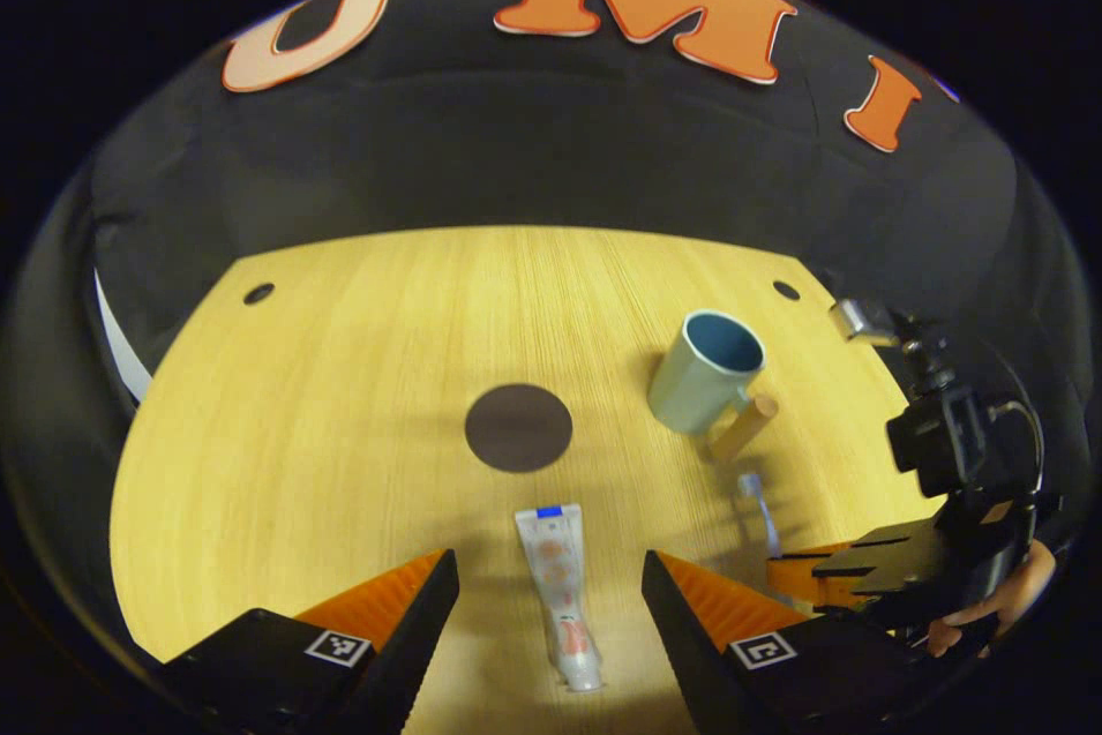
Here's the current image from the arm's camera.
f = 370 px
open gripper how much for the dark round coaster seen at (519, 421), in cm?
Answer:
Around 10.1 cm, I'd say.
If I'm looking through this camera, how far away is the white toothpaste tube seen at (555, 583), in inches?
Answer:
9.5 in, roughly.
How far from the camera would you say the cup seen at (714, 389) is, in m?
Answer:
0.295 m, roughly.
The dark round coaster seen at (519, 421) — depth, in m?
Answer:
Roughly 0.350 m from the viewpoint.
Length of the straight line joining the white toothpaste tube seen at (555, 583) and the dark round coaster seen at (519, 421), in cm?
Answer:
Roughly 17.3 cm in a straight line.
